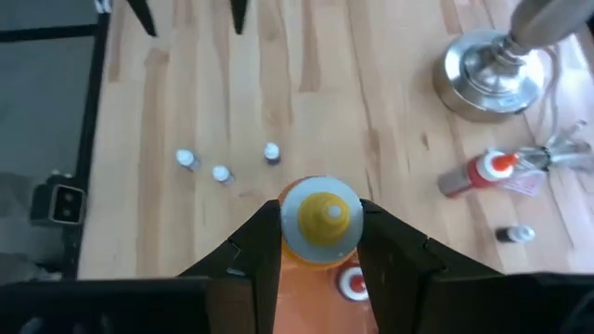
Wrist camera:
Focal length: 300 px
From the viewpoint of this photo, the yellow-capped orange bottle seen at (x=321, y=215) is 90 millimetres away.
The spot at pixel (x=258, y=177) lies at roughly 391 millimetres from the camera.
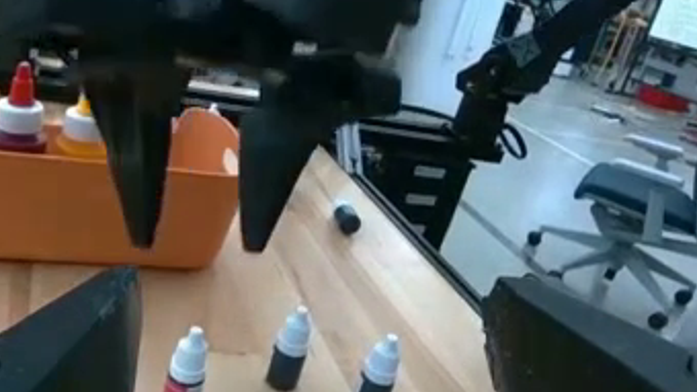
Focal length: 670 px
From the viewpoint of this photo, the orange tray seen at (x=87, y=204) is 404 millimetres away.
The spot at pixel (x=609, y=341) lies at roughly 83 millimetres from the camera.
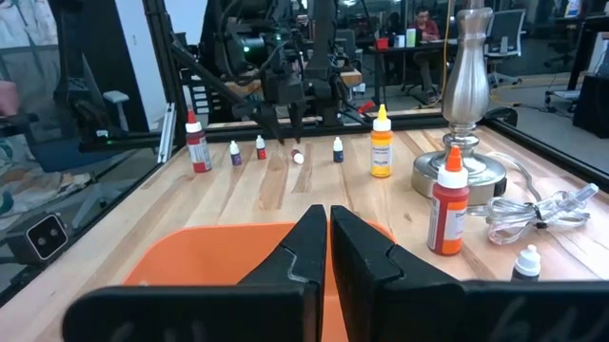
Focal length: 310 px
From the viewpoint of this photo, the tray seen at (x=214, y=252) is 281 millimetres away.
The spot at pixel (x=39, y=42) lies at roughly 2055 millimetres from the camera.
